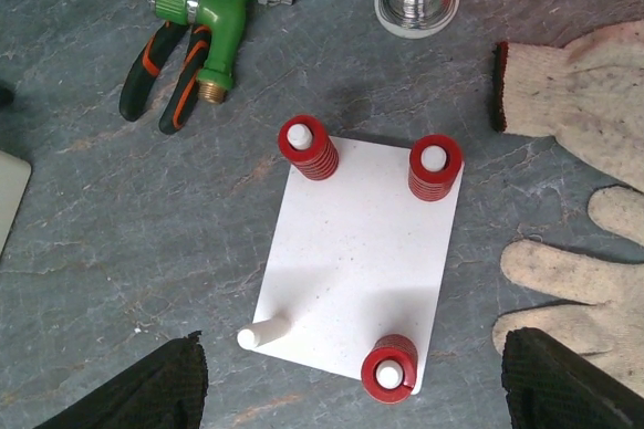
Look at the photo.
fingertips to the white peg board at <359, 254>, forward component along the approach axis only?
17.9 centimetres
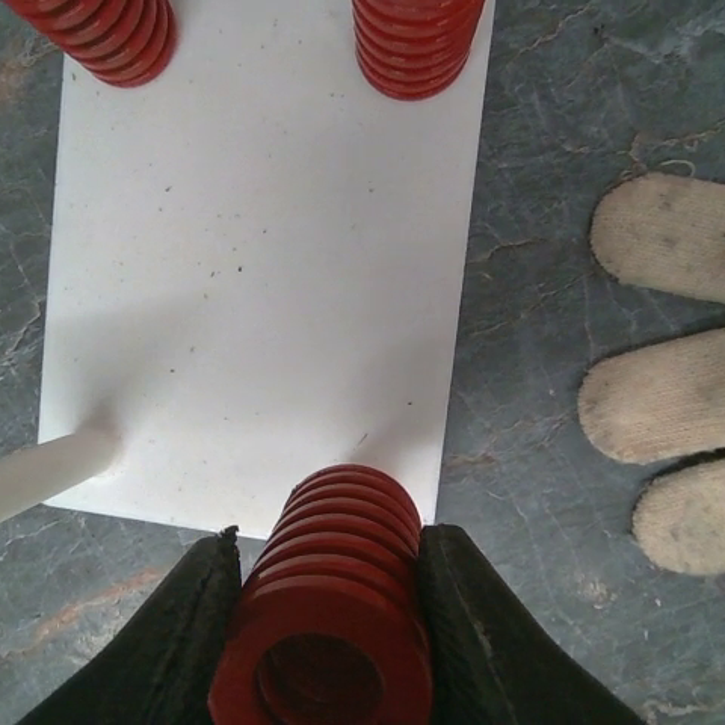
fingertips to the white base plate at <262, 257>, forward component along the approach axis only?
9.7 centimetres
